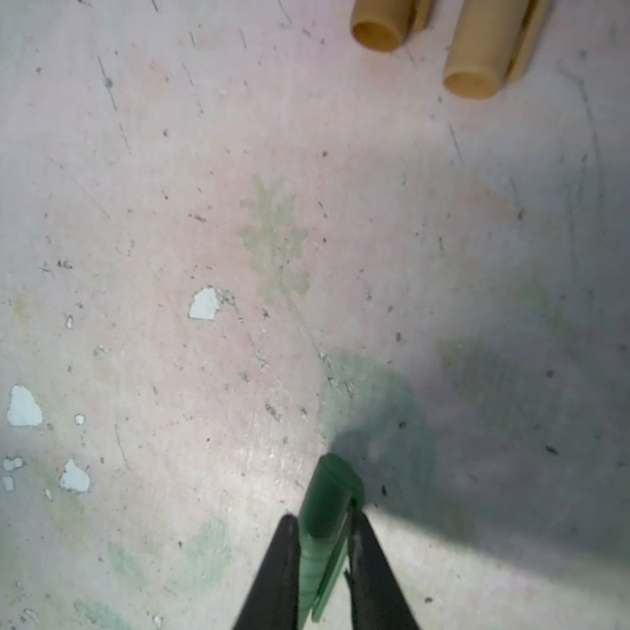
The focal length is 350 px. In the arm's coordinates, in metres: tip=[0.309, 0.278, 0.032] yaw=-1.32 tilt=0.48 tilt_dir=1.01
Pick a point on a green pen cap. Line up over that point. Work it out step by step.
Green pen cap: at (329, 496)
Where the gripper would land: (322, 519)
Gap right in the picture ≈ 0.001 m
Gap up in the picture ≈ 0.005 m
Picture right, in the arm's axes = (cos(yaw), sin(yaw)) = (cos(-1.32), sin(-1.32)) = (0.248, -0.969)
Picture up, in the arm's axes = (-sin(yaw), cos(yaw)) = (0.969, 0.248)
Move = gap right · picture right + gap up · picture up = 0.001 · (0.248, -0.969) + 0.005 · (0.969, 0.248) = (0.005, 0.000) m
Target = tip + move = (0.309, 0.278) + (0.005, 0.000) = (0.314, 0.278) m
Length of the move = √(0.005² + 0.000²) = 0.005 m
Lined up before moving (within 0.02 m)? 0.005 < 0.02, so yes
